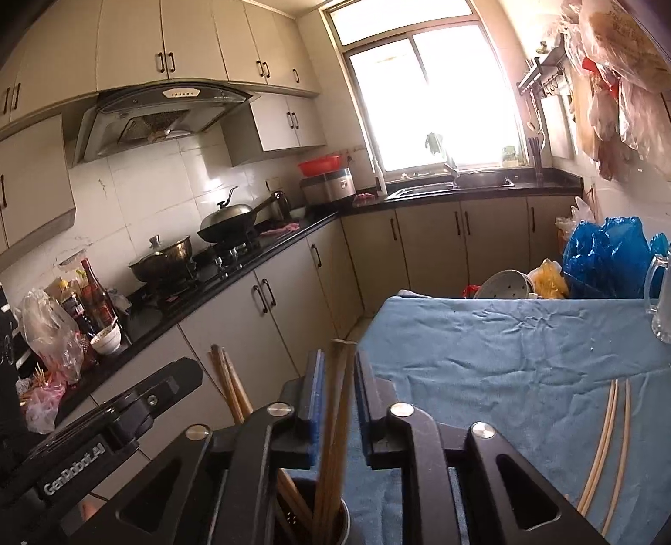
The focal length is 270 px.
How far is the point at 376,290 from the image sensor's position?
1.730m

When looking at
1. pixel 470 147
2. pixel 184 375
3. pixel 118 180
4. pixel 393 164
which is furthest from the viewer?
pixel 393 164

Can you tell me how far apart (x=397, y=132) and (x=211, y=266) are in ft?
5.259

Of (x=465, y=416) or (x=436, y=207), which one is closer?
(x=465, y=416)

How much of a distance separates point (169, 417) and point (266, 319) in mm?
566

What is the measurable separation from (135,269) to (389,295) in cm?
143.0

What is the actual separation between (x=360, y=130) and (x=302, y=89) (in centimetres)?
54.6

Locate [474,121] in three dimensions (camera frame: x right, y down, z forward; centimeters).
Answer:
(95.5, -106.2, 146.1)

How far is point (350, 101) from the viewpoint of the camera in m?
1.741

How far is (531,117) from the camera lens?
1114mm

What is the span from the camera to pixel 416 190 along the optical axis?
1523 millimetres

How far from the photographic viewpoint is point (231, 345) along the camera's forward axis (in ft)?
3.006

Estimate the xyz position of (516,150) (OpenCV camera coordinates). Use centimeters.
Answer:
(122.3, -84.9, 137.0)

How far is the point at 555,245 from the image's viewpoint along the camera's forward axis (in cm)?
102.6

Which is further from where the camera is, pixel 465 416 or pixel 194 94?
pixel 194 94

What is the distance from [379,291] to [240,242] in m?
0.930

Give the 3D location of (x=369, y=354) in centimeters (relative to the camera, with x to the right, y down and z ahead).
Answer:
(5.7, 13.6, 43.0)

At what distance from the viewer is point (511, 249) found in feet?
3.864

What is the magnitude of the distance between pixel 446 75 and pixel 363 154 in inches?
35.93

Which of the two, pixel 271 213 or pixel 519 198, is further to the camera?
pixel 271 213

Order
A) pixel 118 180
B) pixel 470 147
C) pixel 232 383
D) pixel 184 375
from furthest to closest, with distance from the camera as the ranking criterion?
pixel 470 147 > pixel 118 180 > pixel 232 383 > pixel 184 375

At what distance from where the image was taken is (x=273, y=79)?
134.6cm

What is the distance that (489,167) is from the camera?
1.489 m
